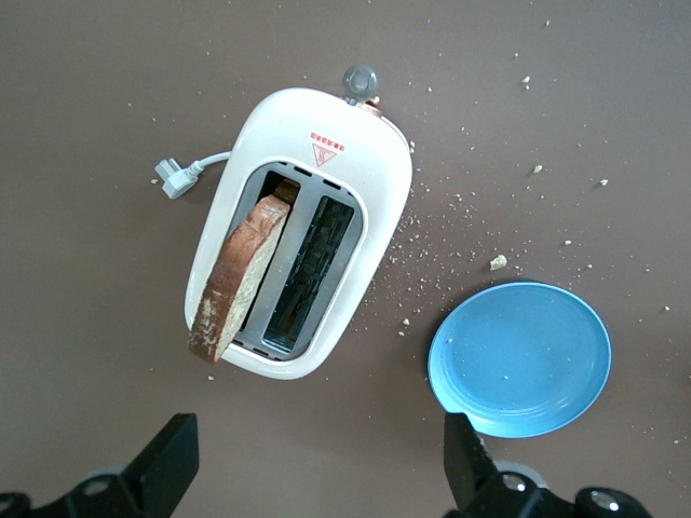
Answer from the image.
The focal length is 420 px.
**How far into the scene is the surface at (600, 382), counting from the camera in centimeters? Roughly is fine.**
Depth: 46cm.

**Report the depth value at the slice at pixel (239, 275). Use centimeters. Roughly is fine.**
I'd say 24cm.

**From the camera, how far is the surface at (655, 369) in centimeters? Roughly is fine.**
Roughly 48cm.

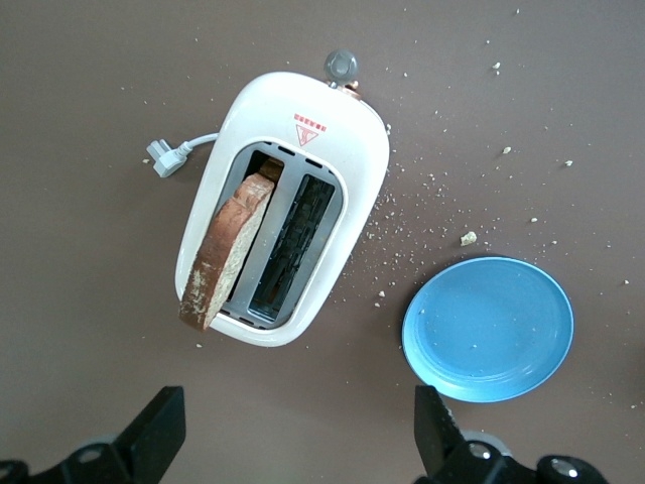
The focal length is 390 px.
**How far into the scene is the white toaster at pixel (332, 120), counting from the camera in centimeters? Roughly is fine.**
Depth: 27cm.

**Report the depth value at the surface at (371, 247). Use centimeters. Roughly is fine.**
I'd say 47cm.

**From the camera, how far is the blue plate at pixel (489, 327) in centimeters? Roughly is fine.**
Roughly 48cm.

